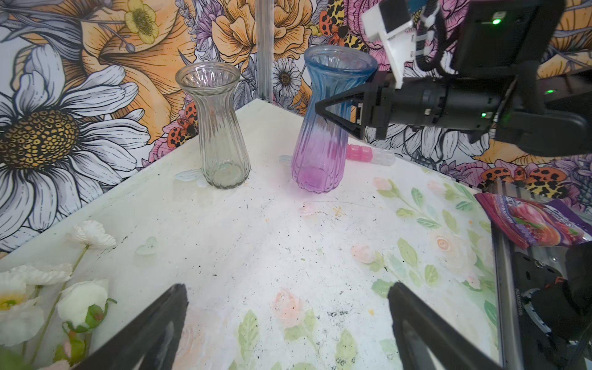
[request] How far forward until the jaws are level with the vase at <208, 80>? No need to be exact.
[reply] 31 cm
[request] Teleop question: on the wrist feed, do I drive up or down to aim at the vase at <208, 80>?
[reply] Up
[request] In the gripper's own coordinates, how far up or down is the smooth stem at <44, 329> from its approach axis? No need to be exact.
[reply] 21 cm down
[request] How far do I need to slide sideways to line up with the vase at <208, 80>? No need to be exact.
[reply] 13 cm left
